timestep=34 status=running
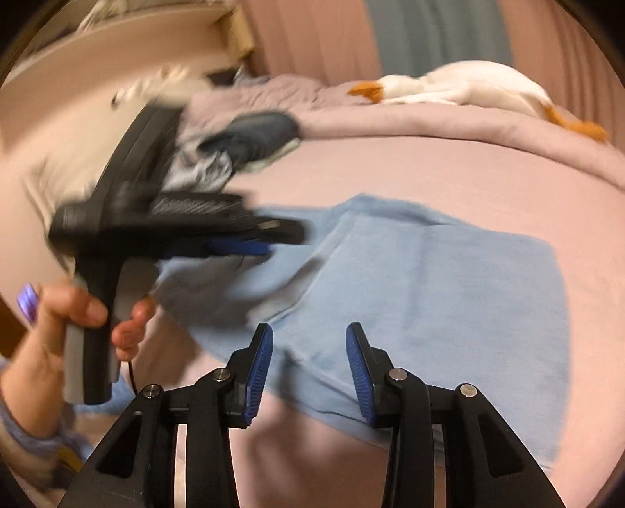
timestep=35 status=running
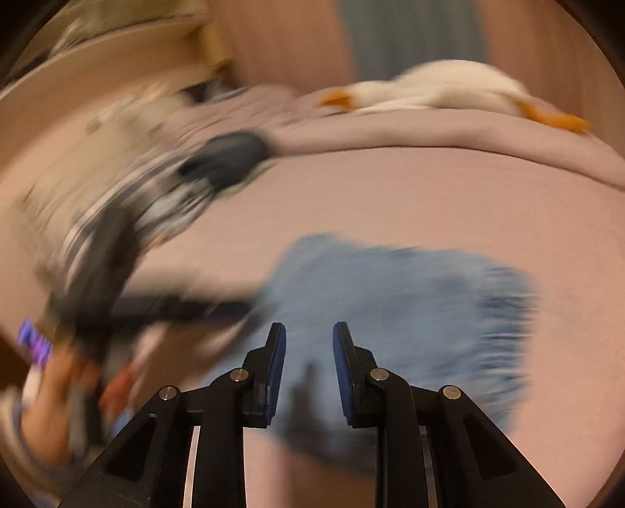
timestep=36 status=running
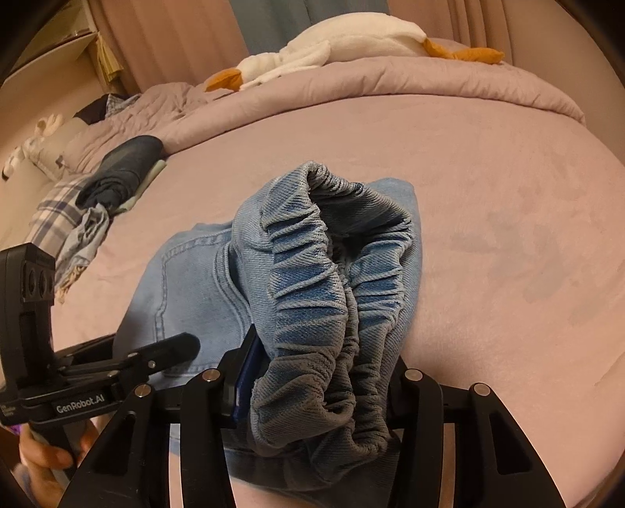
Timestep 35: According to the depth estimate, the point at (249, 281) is 0.282m from the camera.
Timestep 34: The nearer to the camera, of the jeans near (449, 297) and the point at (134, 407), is the point at (134, 407).
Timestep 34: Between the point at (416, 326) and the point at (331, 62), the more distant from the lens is the point at (331, 62).
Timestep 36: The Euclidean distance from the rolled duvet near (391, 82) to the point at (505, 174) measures 0.306m.
